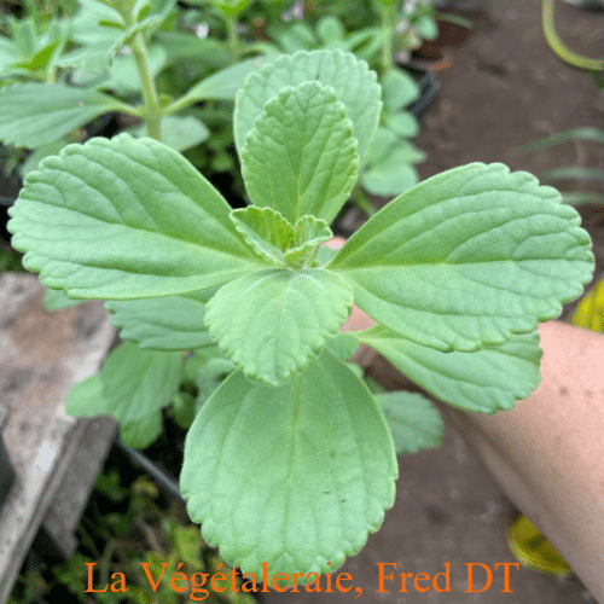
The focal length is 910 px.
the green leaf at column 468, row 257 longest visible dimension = 80 mm
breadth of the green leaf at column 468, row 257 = 54 mm
